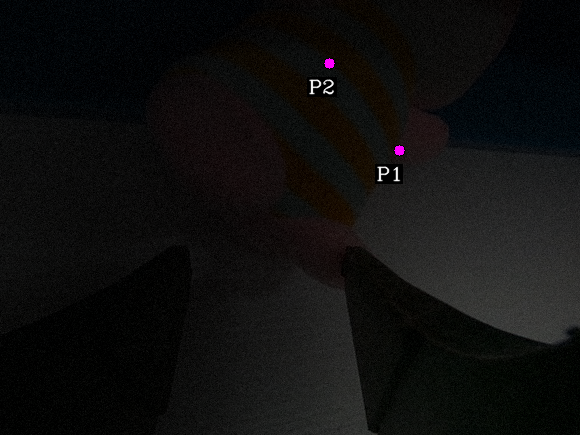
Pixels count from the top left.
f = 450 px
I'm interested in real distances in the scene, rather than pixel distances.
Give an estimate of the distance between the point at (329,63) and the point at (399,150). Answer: approx 6.3 centimetres
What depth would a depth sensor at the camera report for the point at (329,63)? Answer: Around 14.0 centimetres.
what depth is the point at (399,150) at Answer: 18.9 centimetres, roughly.
